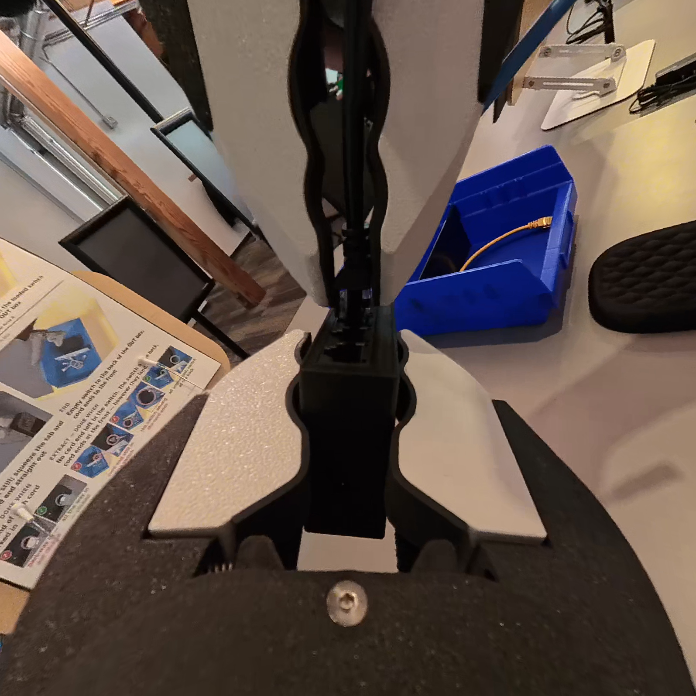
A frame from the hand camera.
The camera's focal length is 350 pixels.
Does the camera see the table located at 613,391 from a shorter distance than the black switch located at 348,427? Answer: no
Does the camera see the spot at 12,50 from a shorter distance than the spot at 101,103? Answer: yes
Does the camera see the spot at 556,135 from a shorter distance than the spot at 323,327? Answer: no
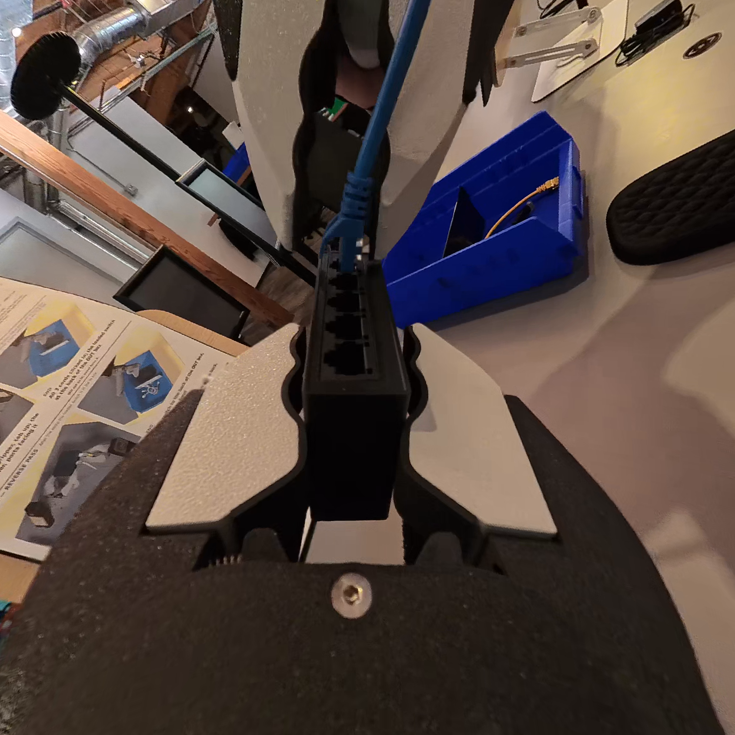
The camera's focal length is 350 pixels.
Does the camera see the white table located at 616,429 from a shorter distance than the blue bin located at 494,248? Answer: yes
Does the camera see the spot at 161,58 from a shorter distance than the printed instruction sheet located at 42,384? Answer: no
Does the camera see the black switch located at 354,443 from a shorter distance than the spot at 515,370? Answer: yes
